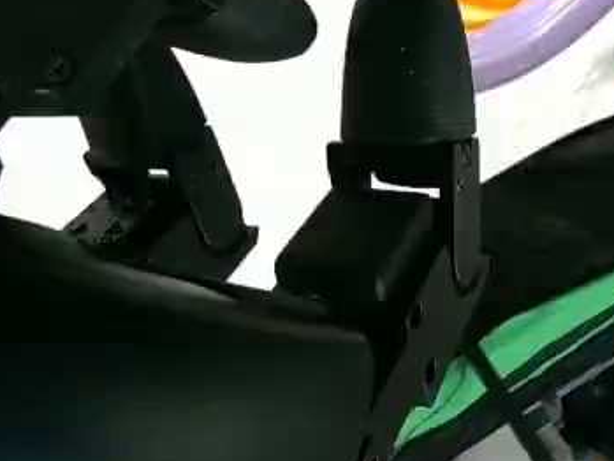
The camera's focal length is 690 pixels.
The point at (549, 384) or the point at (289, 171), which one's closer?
Comparing the point at (289, 171) and the point at (549, 384), the smaller distance from the camera belongs to the point at (289, 171).
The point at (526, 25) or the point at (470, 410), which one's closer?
Comparing the point at (470, 410) and the point at (526, 25), the smaller distance from the camera belongs to the point at (526, 25).
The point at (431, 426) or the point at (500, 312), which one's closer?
Comparing the point at (500, 312) and the point at (431, 426), the smaller distance from the camera belongs to the point at (500, 312).
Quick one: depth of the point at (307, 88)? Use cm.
The camera is separated from the point at (307, 88) by 37.6 centimeters.
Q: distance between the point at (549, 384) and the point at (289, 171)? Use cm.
Going straight from the point at (549, 384) to the point at (289, 171) covers 100.9 centimeters.
